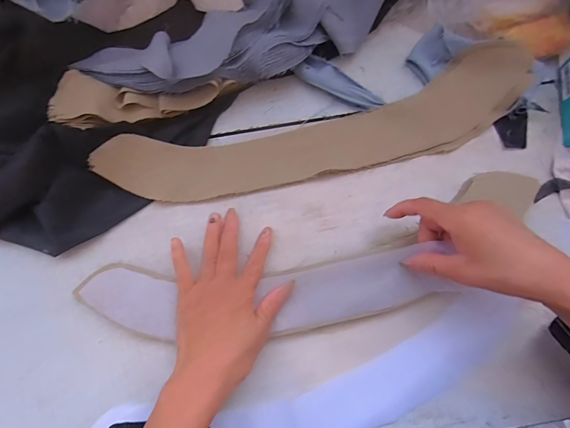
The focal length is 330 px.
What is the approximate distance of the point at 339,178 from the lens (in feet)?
1.185

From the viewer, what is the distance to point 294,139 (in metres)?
0.371

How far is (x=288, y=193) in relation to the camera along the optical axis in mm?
358

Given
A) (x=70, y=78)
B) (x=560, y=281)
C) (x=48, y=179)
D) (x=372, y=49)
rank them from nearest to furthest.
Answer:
(x=560, y=281) < (x=48, y=179) < (x=70, y=78) < (x=372, y=49)

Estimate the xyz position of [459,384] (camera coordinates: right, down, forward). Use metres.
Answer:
(0.164, 0.160, 0.314)

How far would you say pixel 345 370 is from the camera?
316 mm

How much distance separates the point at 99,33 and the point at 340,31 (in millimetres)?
282

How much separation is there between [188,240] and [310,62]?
24.6 cm

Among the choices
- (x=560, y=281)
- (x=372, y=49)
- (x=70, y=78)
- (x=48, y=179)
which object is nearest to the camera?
(x=560, y=281)

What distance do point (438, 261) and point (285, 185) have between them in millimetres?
166

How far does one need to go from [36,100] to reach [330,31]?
1.076 ft

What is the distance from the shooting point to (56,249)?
0.324 m

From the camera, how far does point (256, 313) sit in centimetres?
30.3

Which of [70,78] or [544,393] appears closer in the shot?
[544,393]

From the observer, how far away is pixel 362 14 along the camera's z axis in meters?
0.374

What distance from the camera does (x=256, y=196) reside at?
1.179ft

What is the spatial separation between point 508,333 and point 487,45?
0.310 meters

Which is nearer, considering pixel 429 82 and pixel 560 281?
pixel 560 281

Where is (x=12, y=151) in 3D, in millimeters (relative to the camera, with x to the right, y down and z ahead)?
(-268, -62, 314)

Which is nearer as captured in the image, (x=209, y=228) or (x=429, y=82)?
(x=209, y=228)

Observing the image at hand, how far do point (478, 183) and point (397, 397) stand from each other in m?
0.228

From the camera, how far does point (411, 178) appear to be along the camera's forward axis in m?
0.368

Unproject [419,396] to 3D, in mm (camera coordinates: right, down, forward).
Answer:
(125, 171, 312)
